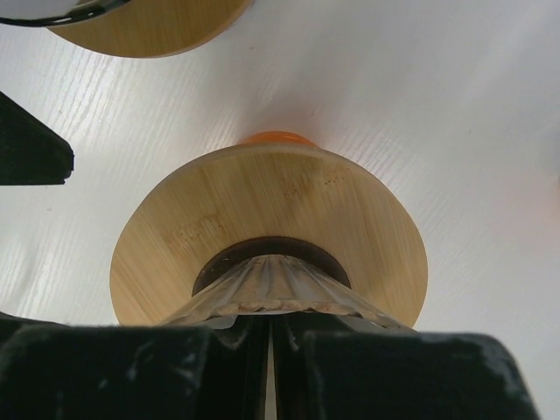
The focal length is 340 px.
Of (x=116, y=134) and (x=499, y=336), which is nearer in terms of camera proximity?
(x=116, y=134)

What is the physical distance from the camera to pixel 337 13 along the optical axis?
0.218 metres

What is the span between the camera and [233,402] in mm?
46

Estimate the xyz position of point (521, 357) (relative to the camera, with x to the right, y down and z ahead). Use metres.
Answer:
(0.228, 0.136, 0.319)

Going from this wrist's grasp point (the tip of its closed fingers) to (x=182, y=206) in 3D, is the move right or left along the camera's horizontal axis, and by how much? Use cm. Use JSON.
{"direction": "left", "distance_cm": 2.9}

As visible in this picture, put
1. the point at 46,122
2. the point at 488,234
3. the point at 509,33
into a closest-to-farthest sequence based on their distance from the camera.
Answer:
the point at 509,33, the point at 46,122, the point at 488,234

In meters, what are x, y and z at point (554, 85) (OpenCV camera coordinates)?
(0.186, -0.087, 0.230)

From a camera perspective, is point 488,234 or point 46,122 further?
point 488,234

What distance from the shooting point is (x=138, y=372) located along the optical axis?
0.031 metres

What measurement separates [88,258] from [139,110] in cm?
13.7

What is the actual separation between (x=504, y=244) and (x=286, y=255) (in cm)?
24.0

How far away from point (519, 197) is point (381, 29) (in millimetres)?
165

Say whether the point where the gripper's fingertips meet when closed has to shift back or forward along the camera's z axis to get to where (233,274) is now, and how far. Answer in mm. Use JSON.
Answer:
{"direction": "back", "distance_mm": 39}

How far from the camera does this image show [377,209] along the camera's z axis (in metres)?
0.116

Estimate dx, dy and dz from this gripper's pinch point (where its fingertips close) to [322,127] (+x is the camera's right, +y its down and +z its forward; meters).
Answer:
(0.034, -0.081, 0.096)

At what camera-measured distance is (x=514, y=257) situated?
280 mm

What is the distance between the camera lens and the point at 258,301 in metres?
0.081

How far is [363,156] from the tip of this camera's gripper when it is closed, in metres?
0.137

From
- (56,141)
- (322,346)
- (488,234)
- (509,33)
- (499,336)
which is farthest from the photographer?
(499,336)

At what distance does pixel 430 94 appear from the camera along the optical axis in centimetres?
23.5

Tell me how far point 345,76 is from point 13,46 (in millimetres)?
226

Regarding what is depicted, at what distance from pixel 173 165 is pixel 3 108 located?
172 mm

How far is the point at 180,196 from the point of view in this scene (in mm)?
112

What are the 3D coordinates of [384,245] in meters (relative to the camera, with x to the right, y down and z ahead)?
(0.037, 0.011, 0.120)

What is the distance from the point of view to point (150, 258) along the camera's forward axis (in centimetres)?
12.0

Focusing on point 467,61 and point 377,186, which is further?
point 467,61

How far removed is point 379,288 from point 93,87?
23.3 cm
